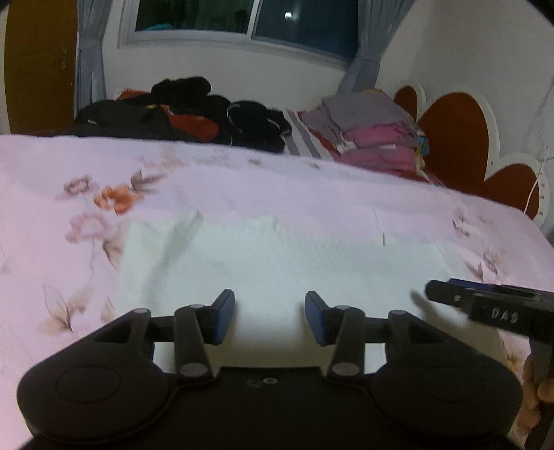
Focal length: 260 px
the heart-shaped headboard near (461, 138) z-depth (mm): 1052
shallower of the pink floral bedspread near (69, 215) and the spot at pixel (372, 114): pink floral bedspread near (69, 215)
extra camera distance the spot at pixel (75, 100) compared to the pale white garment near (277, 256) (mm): 926
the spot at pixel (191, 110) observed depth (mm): 1002
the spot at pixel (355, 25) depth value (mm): 1318
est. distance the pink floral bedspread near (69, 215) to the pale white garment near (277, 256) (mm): 227
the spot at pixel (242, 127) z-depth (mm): 1025
